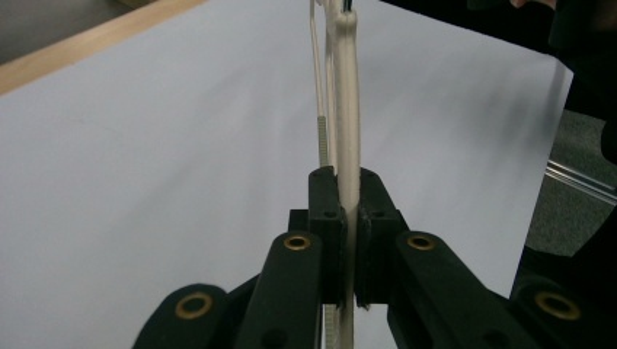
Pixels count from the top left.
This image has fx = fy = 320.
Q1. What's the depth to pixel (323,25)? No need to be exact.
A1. Measured from the camera, pixel (323,25) is 18 inches away.

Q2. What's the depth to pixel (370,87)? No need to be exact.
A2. Measured from the camera, pixel (370,87) is 15 inches away.

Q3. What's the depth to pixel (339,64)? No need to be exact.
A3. Measured from the camera, pixel (339,64) is 3 inches away.

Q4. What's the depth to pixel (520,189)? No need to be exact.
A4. Measured from the camera, pixel (520,189) is 11 inches away.

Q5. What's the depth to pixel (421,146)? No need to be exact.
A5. Measured from the camera, pixel (421,146) is 12 inches away.

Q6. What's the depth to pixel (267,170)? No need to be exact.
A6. Measured from the camera, pixel (267,170) is 11 inches away.

